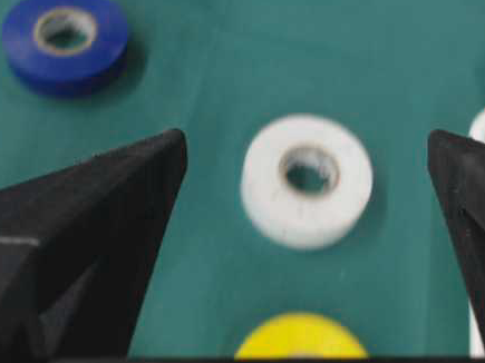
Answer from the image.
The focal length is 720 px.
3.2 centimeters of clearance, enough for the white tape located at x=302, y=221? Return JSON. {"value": false}
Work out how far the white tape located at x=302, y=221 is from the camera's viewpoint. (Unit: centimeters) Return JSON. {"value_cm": 39.0}
